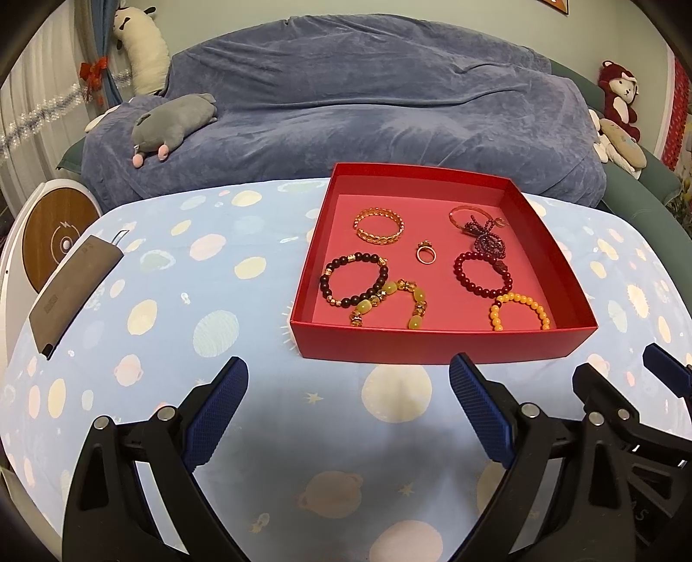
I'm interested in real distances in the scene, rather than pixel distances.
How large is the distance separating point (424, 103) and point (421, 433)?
116.2cm

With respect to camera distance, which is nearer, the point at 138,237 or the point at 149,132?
the point at 138,237

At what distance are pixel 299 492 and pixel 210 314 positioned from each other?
170 mm

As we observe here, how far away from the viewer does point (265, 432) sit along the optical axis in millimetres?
156

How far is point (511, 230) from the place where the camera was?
0.967ft

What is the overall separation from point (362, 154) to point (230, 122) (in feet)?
2.02

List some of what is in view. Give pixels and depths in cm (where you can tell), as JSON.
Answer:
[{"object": "red open box", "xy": [437, 344], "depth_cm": 16.2}, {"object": "thin bangle", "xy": [452, 217]}, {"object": "dark red bead bracelet", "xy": [482, 274]}, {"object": "gold chain bracelet", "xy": [379, 225]}, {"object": "yellow stone bracelet", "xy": [389, 302]}, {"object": "gold ring", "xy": [426, 254]}]

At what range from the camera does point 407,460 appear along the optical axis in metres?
0.14

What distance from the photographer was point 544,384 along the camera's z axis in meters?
0.17

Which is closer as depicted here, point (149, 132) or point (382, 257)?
point (382, 257)

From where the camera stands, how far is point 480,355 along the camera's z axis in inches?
6.78

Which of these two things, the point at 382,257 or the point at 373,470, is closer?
the point at 373,470

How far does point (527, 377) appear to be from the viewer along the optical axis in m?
0.17

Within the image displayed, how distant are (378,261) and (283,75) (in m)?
1.12

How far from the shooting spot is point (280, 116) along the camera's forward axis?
34.84 inches

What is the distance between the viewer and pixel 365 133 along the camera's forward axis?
70.9 centimetres

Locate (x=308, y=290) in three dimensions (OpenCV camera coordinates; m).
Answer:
(-0.028, 0.007, 0.200)

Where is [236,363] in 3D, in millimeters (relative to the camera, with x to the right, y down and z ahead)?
(-46, 34, 101)
